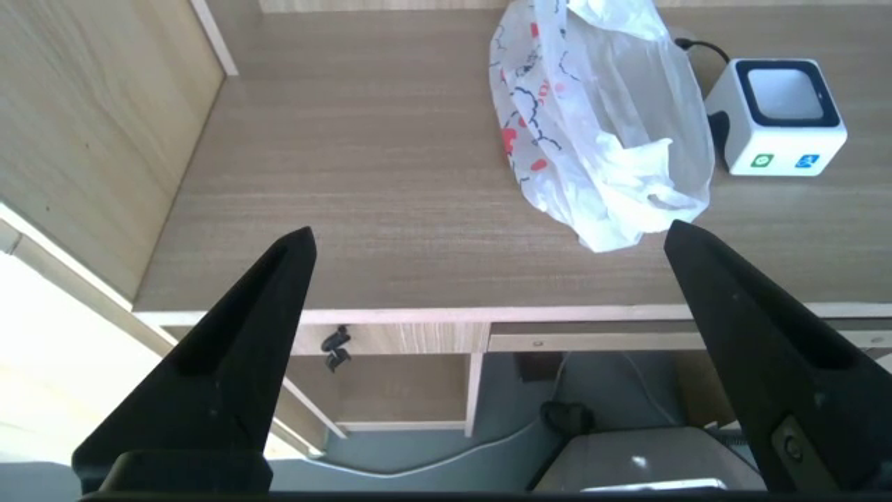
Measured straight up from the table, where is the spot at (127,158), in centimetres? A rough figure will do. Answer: 7
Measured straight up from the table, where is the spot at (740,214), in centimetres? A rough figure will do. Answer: 0
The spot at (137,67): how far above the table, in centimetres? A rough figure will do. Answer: 11
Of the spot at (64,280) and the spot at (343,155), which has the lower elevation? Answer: spot at (343,155)
